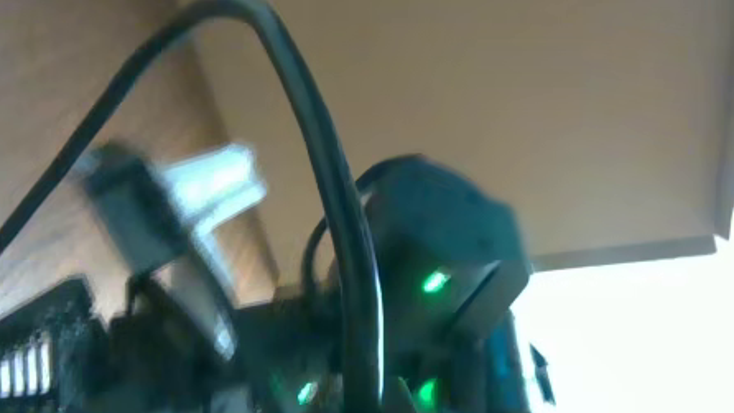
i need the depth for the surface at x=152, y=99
66.8 centimeters
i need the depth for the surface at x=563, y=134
82.1 centimeters
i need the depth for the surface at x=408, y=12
75.9 centimeters
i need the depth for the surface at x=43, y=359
21.6 centimeters
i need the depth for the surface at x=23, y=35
47.4 centimeters
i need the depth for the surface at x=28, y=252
43.9 centimeters
